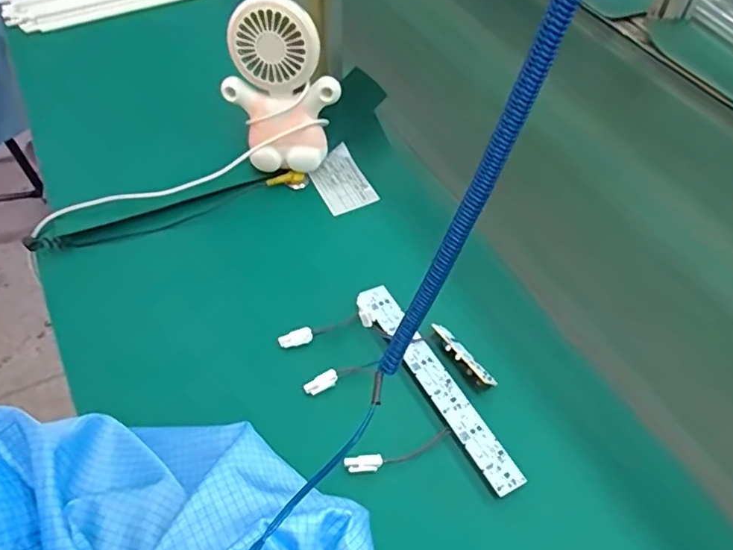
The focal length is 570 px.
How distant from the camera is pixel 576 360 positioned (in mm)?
517

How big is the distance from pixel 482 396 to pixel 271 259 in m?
0.245

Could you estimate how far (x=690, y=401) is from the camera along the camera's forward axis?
479 mm

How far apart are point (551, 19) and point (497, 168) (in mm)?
60

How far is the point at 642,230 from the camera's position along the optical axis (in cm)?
51.4

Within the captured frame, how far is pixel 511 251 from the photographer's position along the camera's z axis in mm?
522

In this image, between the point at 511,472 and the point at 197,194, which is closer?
the point at 511,472

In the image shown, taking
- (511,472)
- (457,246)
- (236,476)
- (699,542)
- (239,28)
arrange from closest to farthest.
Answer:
1. (457,246)
2. (236,476)
3. (511,472)
4. (699,542)
5. (239,28)

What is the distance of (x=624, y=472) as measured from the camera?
1.584 feet

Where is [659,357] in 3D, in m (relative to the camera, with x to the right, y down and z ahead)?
(0.259, 0.073, 0.497)

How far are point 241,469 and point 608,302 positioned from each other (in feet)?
1.166

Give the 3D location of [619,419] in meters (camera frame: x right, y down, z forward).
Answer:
(0.223, 0.128, 0.497)

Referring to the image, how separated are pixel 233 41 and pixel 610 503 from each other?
0.519 meters

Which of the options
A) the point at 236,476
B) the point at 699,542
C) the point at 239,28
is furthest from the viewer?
the point at 239,28

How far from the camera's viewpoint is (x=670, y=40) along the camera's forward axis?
77.7 centimetres

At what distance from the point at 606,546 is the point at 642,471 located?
70 mm

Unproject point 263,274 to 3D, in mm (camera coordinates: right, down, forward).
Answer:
(-103, 0, 570)

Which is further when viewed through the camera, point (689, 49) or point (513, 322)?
point (689, 49)

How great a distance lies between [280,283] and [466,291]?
18.6cm

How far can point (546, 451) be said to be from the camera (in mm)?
507

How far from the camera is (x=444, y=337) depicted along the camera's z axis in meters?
0.445

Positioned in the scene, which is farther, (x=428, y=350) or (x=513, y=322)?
(x=513, y=322)

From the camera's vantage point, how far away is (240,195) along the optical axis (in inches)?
22.23
